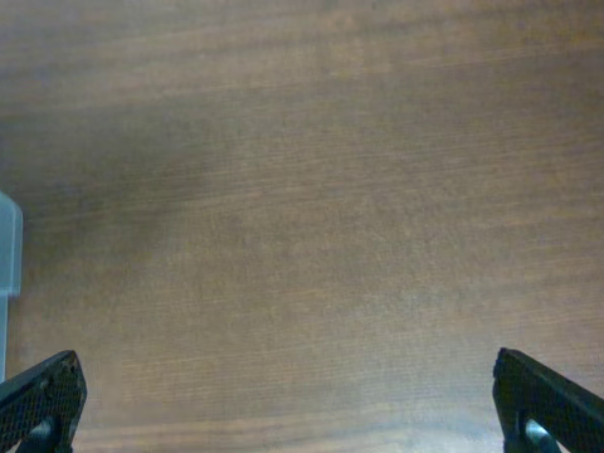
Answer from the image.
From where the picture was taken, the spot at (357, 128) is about 324 mm away.
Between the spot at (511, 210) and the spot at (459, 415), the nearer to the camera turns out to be the spot at (459, 415).
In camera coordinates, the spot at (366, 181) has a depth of 312 mm.
